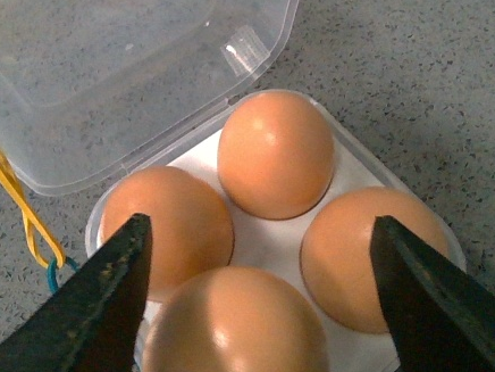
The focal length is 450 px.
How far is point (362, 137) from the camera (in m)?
0.208
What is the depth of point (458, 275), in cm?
7.7
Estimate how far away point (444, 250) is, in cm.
12.5
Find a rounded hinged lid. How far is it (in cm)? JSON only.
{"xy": [105, 40], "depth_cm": 24.3}
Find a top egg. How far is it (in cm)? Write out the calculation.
Position in the image: (276, 155)
Endpoints: (276, 91), (276, 218)
Size in pixels = 218 - 91 = 127 px
Actual size ~ 4.3 cm
Depth = focal length * actual size / size in pixels = 450 * 4.3 / 127 = 15.2 cm
